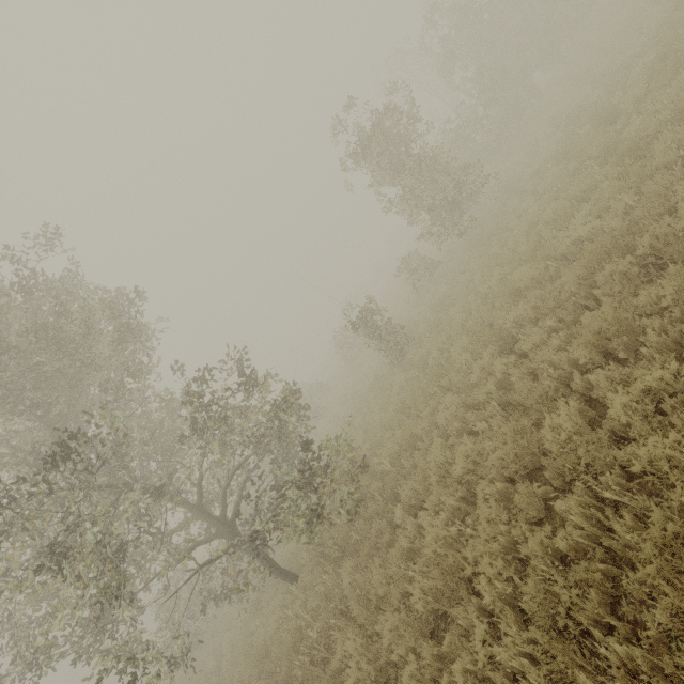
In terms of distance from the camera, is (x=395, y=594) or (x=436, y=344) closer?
(x=395, y=594)

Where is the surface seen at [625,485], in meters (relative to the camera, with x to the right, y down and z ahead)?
(3.03, 1.53, 3.65)

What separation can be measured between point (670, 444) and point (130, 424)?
13.4m

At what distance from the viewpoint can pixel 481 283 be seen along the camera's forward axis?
32.4 ft

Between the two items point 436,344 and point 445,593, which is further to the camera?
point 436,344

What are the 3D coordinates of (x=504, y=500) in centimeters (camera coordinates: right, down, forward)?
(235, 228, 492)

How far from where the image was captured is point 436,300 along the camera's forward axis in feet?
47.9

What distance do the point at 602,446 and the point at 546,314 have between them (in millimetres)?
3155

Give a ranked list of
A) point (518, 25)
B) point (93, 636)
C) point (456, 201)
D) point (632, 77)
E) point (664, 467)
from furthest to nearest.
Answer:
1. point (518, 25)
2. point (456, 201)
3. point (632, 77)
4. point (93, 636)
5. point (664, 467)

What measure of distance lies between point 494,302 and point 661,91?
5305 millimetres

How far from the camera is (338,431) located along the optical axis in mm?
16406

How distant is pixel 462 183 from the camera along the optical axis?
13719 mm

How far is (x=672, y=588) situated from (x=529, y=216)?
934cm

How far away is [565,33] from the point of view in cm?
1672

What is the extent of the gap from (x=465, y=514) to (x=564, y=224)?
6800mm

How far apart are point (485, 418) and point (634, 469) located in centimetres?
315

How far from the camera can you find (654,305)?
14.4 ft

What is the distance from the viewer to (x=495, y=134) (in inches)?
720

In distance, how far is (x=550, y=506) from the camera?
172 inches

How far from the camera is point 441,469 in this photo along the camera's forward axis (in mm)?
6336

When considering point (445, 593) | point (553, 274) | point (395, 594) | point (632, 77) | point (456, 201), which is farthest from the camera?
point (456, 201)

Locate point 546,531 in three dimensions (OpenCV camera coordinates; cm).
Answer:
(229, 213, 383)

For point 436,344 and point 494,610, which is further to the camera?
point 436,344
